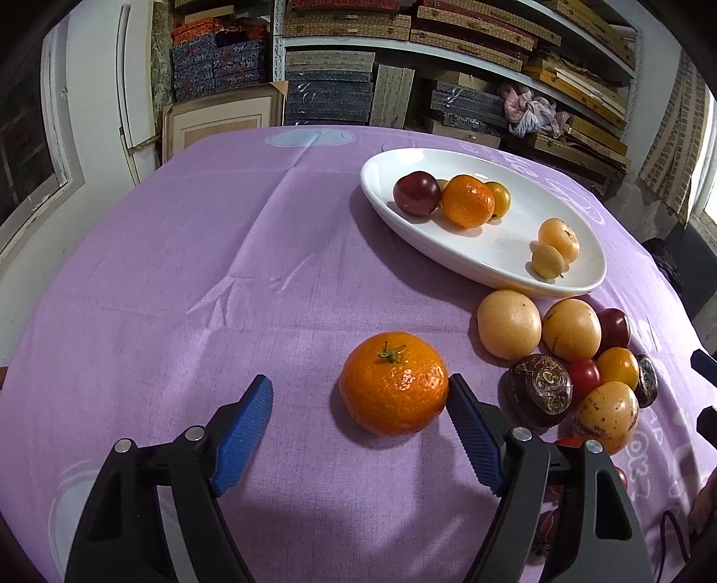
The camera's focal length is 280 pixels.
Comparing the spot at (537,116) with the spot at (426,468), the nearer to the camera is the spot at (426,468).
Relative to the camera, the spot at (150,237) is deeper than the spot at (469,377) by 2.7 in.
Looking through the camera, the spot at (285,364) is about 5.6 in away.
